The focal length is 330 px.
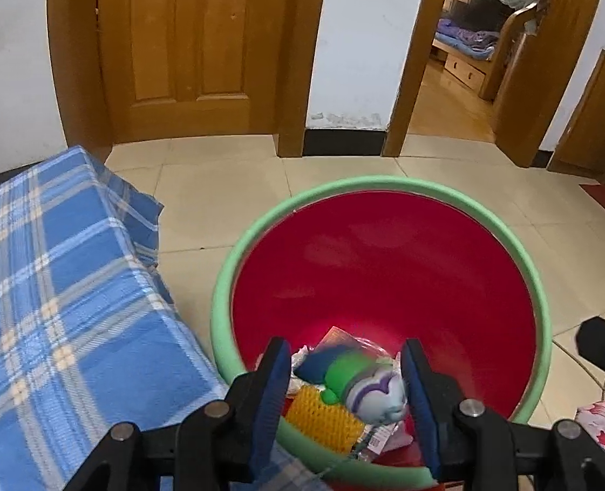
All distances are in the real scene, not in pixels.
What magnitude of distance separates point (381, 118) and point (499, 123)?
3.456 ft

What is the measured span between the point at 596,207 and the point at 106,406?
2258 mm

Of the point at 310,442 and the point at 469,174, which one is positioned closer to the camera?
the point at 310,442

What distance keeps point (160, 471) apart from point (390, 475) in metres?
0.12

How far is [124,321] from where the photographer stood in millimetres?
155

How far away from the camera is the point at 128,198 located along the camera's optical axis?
1.213ft

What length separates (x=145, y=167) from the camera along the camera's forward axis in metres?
1.23

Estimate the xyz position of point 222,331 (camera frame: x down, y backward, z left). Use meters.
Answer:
(0.048, -0.180, 0.046)

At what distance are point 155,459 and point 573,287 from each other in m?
1.36

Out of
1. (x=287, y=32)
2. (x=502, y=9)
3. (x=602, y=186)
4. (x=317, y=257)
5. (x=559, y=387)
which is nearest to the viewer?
(x=317, y=257)

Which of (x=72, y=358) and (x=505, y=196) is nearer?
(x=72, y=358)

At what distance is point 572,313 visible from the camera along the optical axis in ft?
2.76

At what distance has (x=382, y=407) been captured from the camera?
9.2cm

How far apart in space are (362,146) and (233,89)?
60.9 cm

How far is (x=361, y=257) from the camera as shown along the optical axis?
33.6 centimetres

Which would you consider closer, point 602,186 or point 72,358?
point 72,358

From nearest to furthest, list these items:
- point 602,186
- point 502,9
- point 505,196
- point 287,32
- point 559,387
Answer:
1. point 559,387
2. point 287,32
3. point 505,196
4. point 602,186
5. point 502,9

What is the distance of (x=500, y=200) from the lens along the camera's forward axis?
4.192 feet

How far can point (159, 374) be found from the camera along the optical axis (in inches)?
5.41

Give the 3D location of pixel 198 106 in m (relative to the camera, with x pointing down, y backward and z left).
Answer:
(-0.600, -1.310, 0.468)

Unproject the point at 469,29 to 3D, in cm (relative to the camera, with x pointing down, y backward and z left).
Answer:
(-271.0, -305.4, -192.1)

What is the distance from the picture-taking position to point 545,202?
4.363ft

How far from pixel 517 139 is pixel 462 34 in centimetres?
249.0
